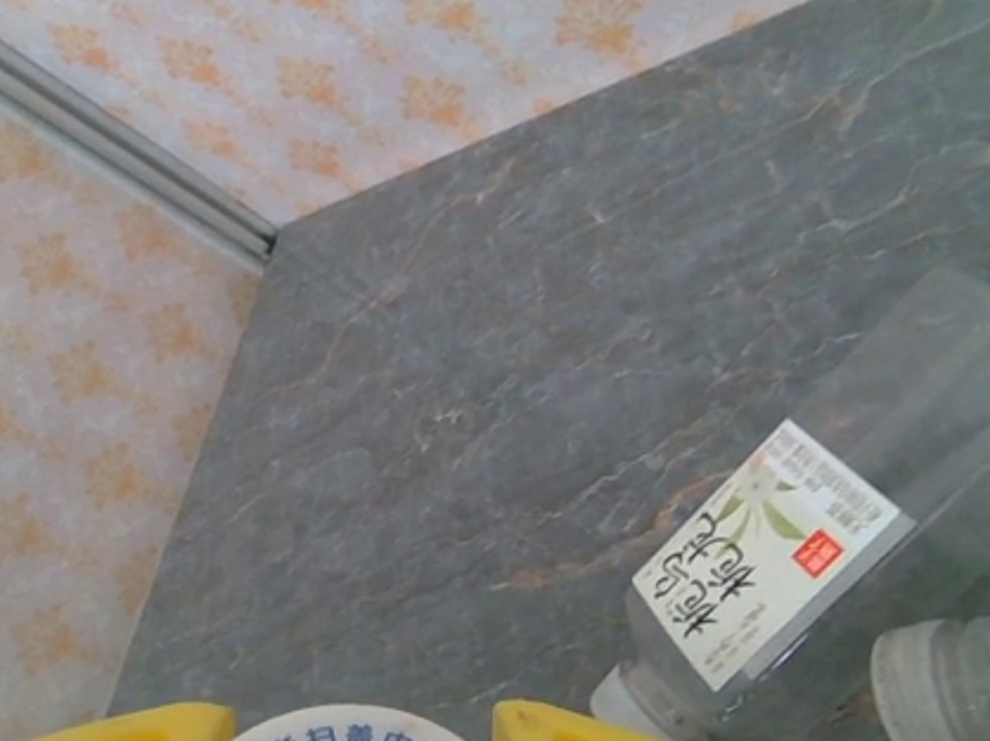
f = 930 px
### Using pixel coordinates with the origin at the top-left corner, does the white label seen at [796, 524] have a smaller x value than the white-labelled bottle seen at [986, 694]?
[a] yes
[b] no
a

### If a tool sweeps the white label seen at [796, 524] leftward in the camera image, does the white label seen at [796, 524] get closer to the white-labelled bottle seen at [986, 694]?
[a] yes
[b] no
b

